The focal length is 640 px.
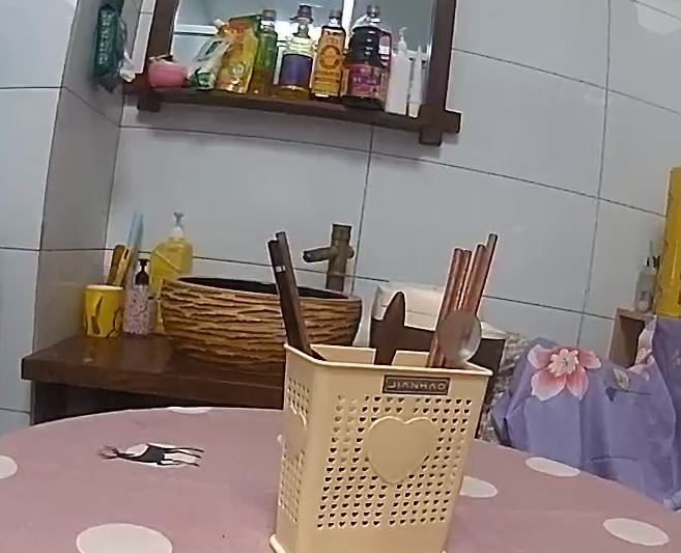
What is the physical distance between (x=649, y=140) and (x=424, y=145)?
2.063 feet

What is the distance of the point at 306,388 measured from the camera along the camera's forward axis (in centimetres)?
41.3

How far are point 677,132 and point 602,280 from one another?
19.12 inches

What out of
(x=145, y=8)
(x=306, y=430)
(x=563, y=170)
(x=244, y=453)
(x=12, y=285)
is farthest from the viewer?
(x=563, y=170)

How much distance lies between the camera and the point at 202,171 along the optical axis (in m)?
1.46

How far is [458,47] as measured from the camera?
4.899ft

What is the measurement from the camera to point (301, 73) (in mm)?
1382

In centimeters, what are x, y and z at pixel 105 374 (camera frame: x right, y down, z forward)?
(-38.8, 15.3, 99.0)

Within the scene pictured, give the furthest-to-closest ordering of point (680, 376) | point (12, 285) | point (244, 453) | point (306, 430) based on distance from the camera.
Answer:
1. point (680, 376)
2. point (12, 285)
3. point (244, 453)
4. point (306, 430)

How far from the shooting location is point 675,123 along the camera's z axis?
5.076 feet

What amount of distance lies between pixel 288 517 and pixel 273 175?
44.11 inches

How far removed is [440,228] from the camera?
1509 mm

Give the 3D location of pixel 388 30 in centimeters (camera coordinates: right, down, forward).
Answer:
(11.5, -57.5, 140.3)

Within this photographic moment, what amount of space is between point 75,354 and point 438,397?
0.82 metres

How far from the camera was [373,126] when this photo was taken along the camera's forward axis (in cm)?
147.0

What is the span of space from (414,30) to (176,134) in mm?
626

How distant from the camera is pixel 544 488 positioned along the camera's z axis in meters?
0.67

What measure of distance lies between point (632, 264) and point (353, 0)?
966 mm

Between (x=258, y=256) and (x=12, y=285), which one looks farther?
(x=258, y=256)

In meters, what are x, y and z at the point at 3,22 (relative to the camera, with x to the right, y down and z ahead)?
(-0.612, -0.506, 1.012)

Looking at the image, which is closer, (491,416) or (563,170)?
(491,416)

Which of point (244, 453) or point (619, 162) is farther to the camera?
point (619, 162)

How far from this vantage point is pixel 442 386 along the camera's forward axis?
43.5 cm
